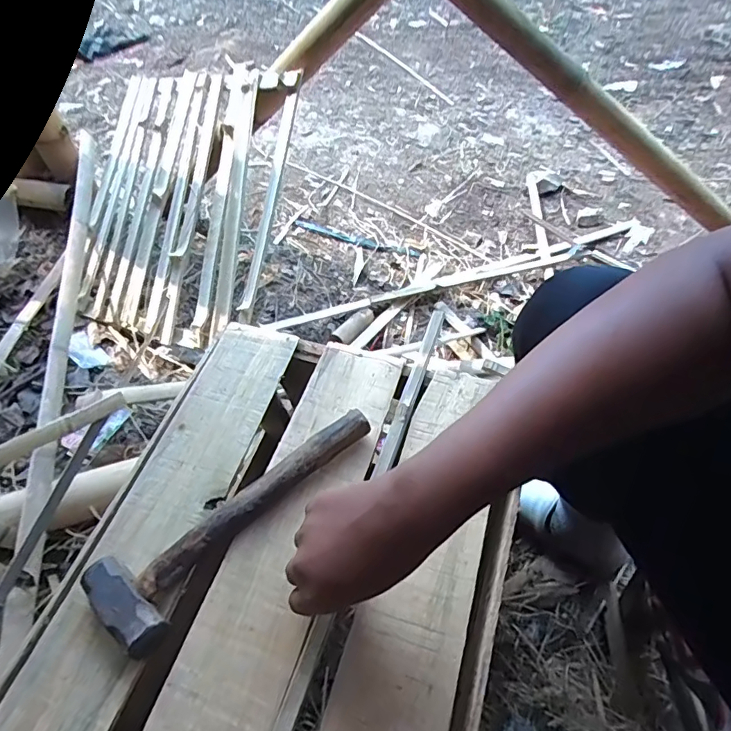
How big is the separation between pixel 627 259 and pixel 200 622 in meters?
1.149

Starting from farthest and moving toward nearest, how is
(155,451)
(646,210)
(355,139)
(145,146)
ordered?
(355,139) > (646,210) > (145,146) > (155,451)

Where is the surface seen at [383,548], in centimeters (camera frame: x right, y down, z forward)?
(1.2, 11.9, 32.3)

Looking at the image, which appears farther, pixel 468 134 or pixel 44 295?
pixel 468 134

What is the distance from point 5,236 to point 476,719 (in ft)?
4.048

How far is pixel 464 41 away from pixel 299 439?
1789 mm

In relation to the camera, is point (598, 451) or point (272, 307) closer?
point (598, 451)

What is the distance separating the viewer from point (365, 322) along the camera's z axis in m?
0.994

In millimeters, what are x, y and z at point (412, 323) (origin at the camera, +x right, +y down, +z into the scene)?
(97, -87, 1026)

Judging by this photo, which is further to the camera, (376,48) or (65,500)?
(376,48)

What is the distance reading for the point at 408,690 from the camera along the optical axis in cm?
38.3

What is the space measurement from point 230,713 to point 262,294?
0.801m

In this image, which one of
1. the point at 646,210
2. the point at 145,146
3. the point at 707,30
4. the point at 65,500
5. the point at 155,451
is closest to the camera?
the point at 155,451

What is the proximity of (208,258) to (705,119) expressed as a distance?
1470mm

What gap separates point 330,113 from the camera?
1484 millimetres

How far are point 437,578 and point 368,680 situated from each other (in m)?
0.095

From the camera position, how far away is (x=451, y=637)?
1.314 ft

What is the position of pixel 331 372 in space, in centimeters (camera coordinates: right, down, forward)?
(-3.7, 0.8, 54.0)

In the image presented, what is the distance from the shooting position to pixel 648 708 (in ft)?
2.213

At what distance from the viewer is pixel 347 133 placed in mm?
1421

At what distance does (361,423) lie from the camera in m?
0.478

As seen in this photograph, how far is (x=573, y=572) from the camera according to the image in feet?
2.433

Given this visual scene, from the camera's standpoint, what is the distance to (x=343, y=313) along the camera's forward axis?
100.6 cm
